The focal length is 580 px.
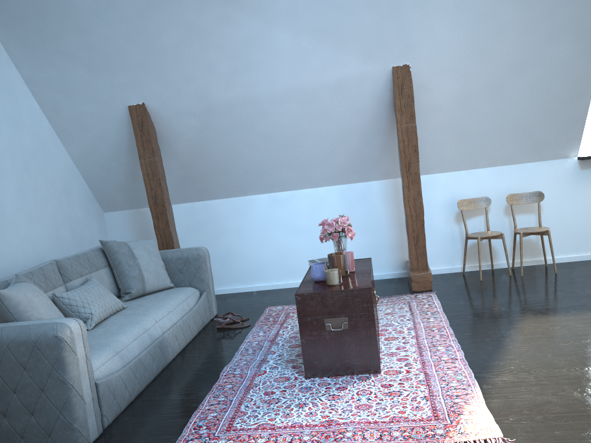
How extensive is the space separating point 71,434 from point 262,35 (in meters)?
3.08

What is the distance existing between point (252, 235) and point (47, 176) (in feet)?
6.37

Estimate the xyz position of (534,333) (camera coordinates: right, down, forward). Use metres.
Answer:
(1.46, 0.68, 3.52)

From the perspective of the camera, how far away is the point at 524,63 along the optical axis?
4.53 meters

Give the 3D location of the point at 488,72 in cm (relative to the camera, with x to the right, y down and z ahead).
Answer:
(153, -119, 459)

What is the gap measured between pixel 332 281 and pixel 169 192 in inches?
111

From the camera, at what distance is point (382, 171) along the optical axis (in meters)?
5.38

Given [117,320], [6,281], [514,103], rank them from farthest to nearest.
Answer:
[514,103] > [117,320] > [6,281]

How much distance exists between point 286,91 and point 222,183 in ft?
4.04

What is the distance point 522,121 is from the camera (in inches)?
194

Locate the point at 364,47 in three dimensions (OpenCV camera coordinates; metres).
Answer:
(0.53, -1.34, 4.46)

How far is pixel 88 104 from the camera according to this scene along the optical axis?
4885 millimetres

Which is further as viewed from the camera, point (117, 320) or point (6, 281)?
point (117, 320)

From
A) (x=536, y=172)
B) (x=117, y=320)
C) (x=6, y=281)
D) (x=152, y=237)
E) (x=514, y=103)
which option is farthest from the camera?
(x=152, y=237)

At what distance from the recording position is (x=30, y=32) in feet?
14.5

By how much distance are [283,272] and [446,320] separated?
6.78 ft

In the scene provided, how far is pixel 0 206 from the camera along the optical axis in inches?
167

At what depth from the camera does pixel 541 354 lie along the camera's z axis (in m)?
3.17

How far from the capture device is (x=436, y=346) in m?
3.47

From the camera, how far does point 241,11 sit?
4256 mm

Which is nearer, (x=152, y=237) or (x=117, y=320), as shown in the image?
(x=117, y=320)

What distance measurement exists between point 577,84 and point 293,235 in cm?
278
